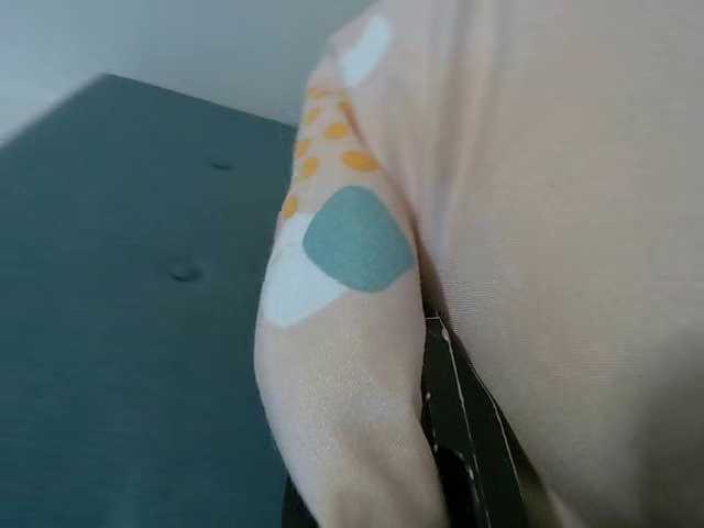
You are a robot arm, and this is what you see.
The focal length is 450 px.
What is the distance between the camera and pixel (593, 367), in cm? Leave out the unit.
6.7

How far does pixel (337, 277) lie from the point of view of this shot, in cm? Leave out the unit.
7.8

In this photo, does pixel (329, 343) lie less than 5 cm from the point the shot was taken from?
no

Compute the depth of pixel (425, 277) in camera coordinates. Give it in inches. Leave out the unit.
3.5

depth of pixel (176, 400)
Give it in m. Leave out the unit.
0.287

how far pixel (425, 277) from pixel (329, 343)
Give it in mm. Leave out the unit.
27

